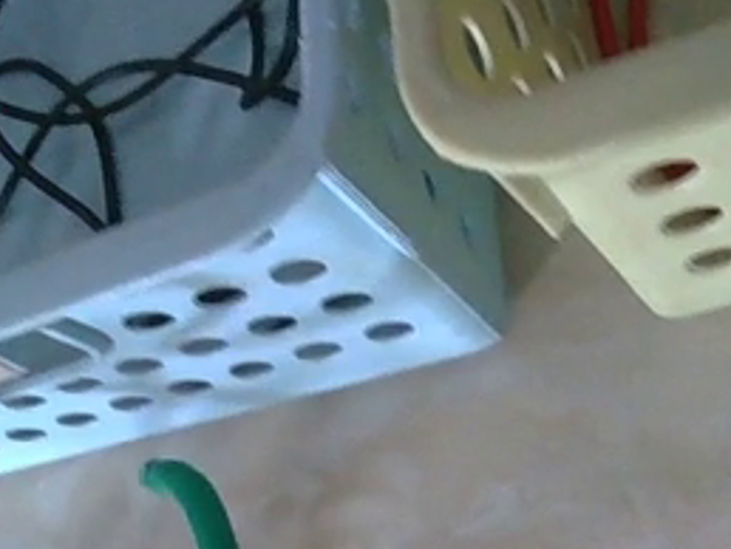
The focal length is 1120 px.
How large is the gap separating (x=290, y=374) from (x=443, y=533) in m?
0.042

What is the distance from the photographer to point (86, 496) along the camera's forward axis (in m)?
0.250

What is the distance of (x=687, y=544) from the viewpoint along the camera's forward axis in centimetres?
18.3

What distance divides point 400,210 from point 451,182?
2.9cm

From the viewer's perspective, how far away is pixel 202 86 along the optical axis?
0.920 feet

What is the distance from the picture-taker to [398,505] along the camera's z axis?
21.1 centimetres

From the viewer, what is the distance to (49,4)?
325 mm

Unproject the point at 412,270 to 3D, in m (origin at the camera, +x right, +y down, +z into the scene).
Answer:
(0.007, 0.000, 0.178)

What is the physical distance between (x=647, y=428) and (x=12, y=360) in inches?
4.20

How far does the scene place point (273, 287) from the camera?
0.178 metres

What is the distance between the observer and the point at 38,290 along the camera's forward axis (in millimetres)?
157

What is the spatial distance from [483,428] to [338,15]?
0.291 ft

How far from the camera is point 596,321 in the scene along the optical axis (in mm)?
207

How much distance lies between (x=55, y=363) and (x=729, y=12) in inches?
5.41

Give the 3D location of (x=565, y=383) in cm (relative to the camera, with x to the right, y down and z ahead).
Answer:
(3.6, 2.0, 20.5)

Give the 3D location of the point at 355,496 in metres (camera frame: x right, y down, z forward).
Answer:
(-0.002, 0.044, 0.216)

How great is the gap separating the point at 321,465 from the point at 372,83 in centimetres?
8.9

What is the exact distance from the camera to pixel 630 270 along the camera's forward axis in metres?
0.177
